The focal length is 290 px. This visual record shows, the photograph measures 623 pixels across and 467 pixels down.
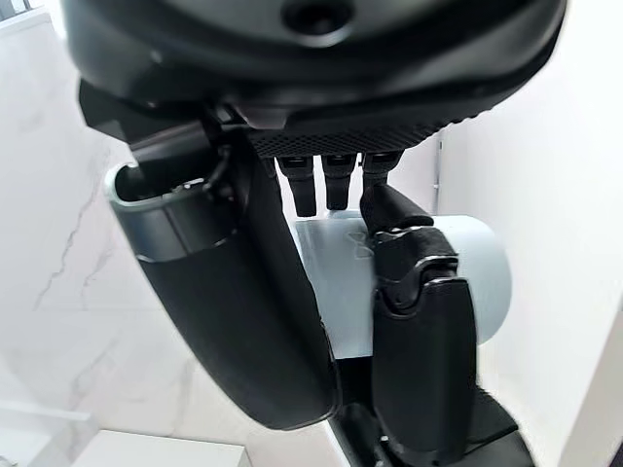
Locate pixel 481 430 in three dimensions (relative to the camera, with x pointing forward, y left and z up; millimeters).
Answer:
(137, -80, -88)

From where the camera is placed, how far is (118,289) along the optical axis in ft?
2.138

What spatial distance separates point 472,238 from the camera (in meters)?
0.136

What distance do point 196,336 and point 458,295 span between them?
0.272 ft

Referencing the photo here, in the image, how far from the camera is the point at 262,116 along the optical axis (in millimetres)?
52

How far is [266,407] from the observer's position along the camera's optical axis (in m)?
0.080

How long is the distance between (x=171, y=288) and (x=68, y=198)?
73.3 cm

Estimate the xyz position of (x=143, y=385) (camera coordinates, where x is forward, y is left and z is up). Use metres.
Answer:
(0.743, 0.422, -0.361)

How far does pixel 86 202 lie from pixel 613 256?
802 mm

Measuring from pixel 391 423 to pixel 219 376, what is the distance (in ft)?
0.288

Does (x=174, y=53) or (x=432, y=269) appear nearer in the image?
(x=174, y=53)

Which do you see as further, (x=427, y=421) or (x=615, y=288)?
(x=615, y=288)

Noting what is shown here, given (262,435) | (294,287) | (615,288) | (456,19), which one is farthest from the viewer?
(262,435)

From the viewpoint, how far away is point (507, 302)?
0.137 m

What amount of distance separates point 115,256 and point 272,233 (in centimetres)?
70.0

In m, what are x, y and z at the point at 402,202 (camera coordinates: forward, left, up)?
(0.121, -0.038, 0.017)

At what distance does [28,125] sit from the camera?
580mm

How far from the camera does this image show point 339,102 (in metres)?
0.049

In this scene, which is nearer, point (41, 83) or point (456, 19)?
point (456, 19)

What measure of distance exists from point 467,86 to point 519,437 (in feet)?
0.551

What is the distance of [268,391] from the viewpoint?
77 millimetres

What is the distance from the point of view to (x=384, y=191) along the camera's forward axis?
129mm

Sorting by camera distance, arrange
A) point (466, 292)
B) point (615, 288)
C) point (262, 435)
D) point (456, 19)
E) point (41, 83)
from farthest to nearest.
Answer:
point (262, 435) > point (41, 83) > point (615, 288) > point (466, 292) > point (456, 19)
